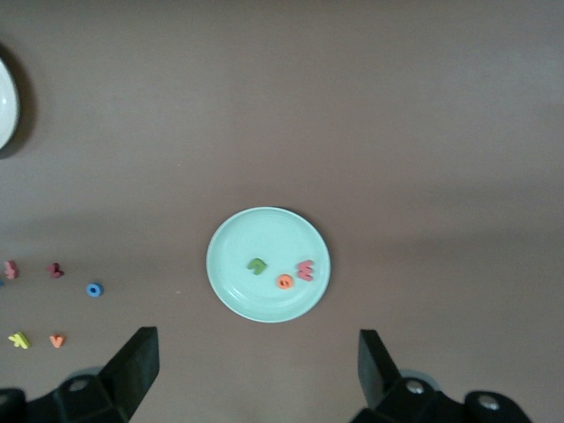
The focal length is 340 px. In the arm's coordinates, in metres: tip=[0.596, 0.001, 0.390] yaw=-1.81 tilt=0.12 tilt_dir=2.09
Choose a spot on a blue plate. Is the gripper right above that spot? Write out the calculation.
Blue plate: pixel (275, 237)
Going straight down, the gripper lands at: (296, 201)
Error right in the picture ~ -0.035 m
Error up in the picture ~ -0.059 m
Picture right, in the arm's axes = (cos(yaw), sin(yaw)) = (cos(-1.81), sin(-1.81)) = (-0.237, -0.972)
Picture up, in the arm's axes = (-sin(yaw), cos(yaw)) = (0.972, -0.237)
Move = error right * picture right + error up * picture up = -0.035 * (-0.237, -0.972) + (-0.059) * (0.972, -0.237) = (-0.049, 0.048) m
Target = tip + move = (0.596, 0.001) + (-0.049, 0.048) = (0.547, 0.049) m
Length of the move = sqrt((-0.049)**2 + 0.048**2) = 0.069 m
Lined up (within 0.02 m)? 0.069 >= 0.02, so no
